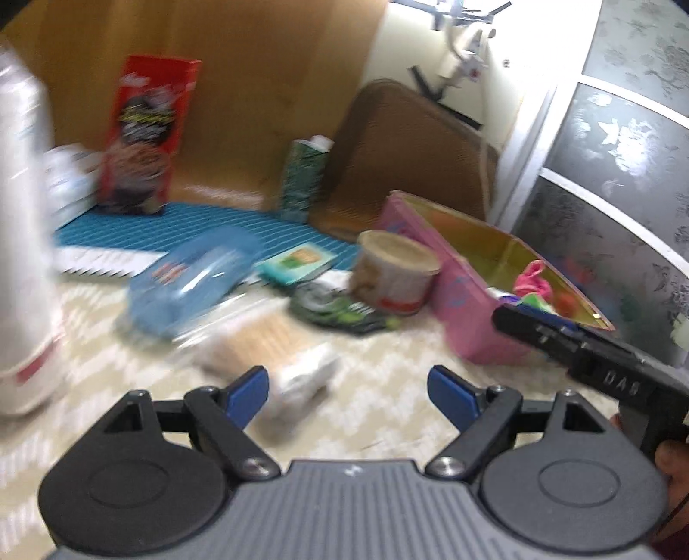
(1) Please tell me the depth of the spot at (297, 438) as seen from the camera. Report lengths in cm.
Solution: Looks like 16.1 cm.
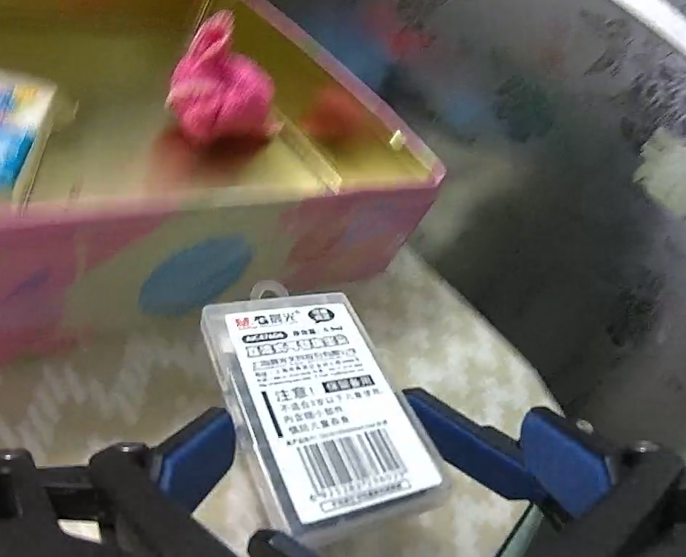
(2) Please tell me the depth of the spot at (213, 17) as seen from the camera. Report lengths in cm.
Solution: Looks like 41.9 cm.
